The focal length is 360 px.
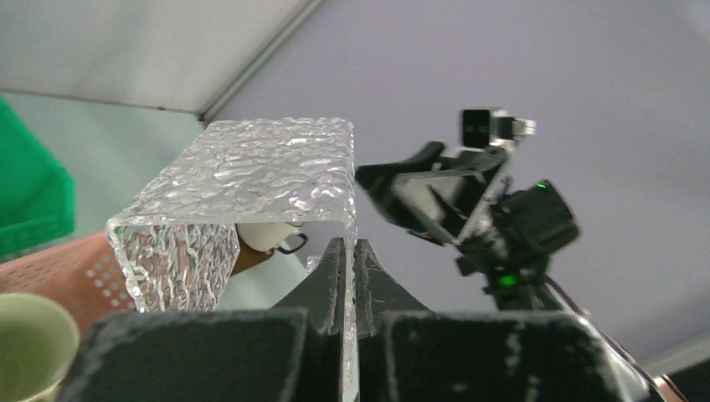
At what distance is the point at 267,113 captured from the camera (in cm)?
87.2

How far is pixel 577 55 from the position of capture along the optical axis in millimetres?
691

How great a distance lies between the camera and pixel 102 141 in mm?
588

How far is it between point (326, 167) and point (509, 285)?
314 mm

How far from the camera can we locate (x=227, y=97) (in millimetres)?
878

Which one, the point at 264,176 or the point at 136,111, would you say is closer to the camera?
the point at 264,176

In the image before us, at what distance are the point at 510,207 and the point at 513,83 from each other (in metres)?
0.46

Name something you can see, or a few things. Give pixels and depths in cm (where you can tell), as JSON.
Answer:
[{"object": "thin wall", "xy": [349, 276]}, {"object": "white mug", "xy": [266, 236], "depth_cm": 64.7}]

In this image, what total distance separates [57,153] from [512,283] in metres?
0.63

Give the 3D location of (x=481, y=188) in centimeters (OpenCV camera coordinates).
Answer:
(11.1, -1.2, 32.3)

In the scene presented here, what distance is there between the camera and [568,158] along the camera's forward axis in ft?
2.37

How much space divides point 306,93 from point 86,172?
18.45 inches

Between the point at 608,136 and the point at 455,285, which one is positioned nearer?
the point at 608,136

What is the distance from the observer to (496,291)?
0.39 meters

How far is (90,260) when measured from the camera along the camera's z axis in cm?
40.4

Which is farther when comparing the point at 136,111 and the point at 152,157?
the point at 136,111

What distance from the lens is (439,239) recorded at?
31.5 centimetres

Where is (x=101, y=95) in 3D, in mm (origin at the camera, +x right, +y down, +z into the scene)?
(-455, -189, 634)
